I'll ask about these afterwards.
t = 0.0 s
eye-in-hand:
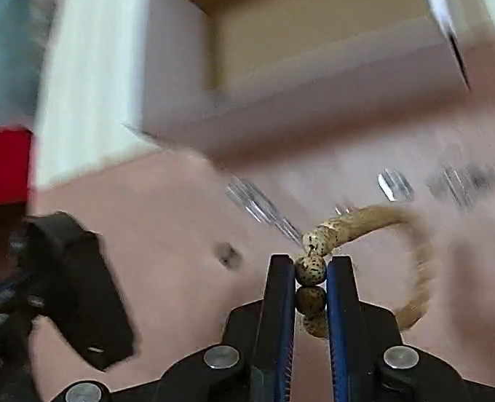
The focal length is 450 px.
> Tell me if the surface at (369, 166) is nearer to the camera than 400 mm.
yes
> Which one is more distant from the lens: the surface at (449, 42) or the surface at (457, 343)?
The surface at (457, 343), by depth.
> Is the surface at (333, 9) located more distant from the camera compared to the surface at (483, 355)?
yes
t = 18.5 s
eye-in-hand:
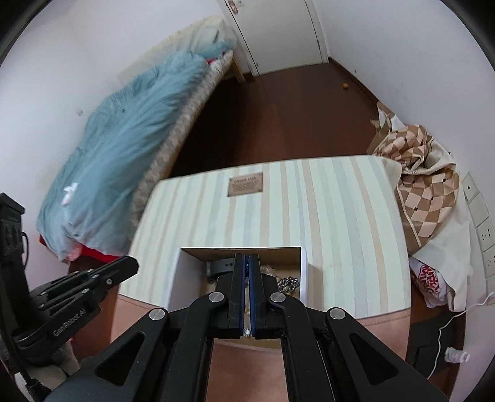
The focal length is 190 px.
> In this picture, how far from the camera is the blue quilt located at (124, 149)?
It's about 486 mm away.
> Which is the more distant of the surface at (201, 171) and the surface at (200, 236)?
The surface at (201, 171) is farther.
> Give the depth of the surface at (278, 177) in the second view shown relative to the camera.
362 mm or so.
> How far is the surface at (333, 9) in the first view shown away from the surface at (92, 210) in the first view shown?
Around 253 mm.
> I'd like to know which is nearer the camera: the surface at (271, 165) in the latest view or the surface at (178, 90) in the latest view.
Should be the surface at (271, 165) in the latest view.
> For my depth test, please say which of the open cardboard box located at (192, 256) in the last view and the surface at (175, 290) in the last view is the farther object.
That's the open cardboard box located at (192, 256) in the last view.
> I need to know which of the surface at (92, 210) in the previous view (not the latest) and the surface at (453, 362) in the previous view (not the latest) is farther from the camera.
The surface at (92, 210) in the previous view (not the latest) is further away.
